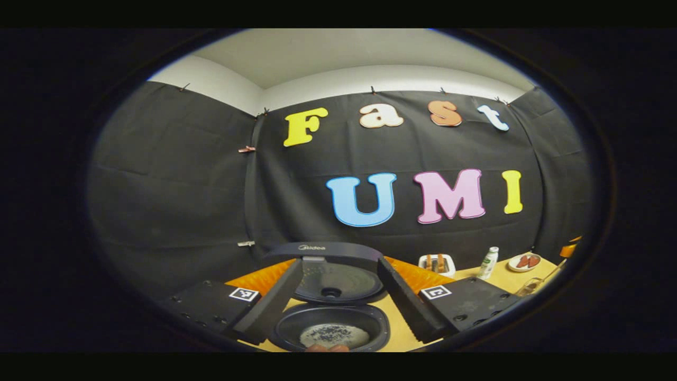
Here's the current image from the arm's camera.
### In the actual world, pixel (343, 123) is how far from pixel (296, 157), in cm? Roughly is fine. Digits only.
34

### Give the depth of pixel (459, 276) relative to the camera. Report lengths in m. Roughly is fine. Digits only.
0.54

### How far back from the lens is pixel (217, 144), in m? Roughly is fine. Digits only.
0.78

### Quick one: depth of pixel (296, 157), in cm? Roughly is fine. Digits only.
91

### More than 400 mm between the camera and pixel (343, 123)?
yes

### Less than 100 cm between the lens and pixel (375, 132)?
yes

